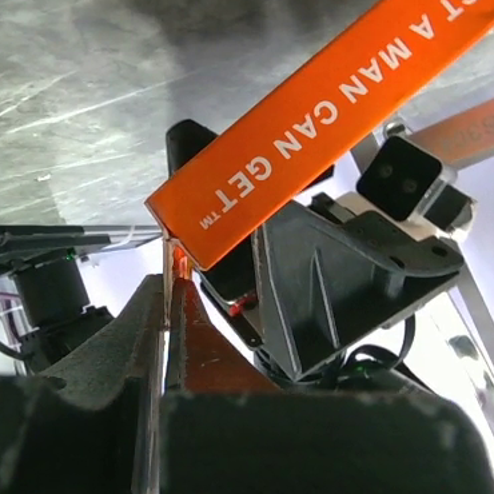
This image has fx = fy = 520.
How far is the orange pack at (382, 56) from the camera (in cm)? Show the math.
Actual span ≈ 2.6 cm
Endpoints: (353, 22), (414, 93)
Span in pixels = sqrt((414 - 353)^2 + (93 - 22)^2) = 94 px
Distance from the camera = focal length * actual span / span in pixels = 520 * 2.6 / 94 = 14.4 cm
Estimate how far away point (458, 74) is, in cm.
45.1
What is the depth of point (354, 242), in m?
0.207
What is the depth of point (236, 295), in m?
0.251
